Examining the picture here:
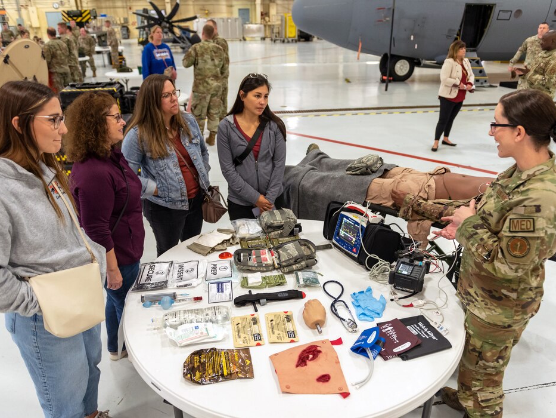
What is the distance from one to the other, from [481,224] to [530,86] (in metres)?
6.06

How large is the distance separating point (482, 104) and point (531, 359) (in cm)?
838

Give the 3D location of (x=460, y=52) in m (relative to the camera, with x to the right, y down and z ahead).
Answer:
(2.63, -2.25, 5.75)

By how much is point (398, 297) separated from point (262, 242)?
90 cm

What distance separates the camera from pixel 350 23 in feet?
35.8

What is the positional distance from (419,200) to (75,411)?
254 centimetres

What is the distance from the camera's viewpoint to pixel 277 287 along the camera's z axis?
2.12 m

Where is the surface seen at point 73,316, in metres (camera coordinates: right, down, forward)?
(-0.77, 0.40, 1.53)

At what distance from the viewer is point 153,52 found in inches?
260

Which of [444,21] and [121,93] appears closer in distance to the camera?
[121,93]

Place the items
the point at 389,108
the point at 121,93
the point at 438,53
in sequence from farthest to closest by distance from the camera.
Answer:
the point at 438,53 → the point at 389,108 → the point at 121,93

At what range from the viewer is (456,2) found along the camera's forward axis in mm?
9813

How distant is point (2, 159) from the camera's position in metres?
1.37

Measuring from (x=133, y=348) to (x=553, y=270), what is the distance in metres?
3.58

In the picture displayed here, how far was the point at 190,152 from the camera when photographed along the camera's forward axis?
2.77m

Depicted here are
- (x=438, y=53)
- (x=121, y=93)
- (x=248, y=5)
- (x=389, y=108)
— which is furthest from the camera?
(x=248, y=5)

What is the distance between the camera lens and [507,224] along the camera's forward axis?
1.56 meters

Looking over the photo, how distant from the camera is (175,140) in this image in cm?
275

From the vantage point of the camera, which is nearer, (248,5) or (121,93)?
(121,93)

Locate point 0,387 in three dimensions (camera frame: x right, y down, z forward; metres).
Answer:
(-1.70, 1.09, 2.48)

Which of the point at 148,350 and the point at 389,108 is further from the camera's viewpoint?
the point at 389,108

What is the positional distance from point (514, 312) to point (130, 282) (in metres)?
2.04

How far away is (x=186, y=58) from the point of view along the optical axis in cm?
638
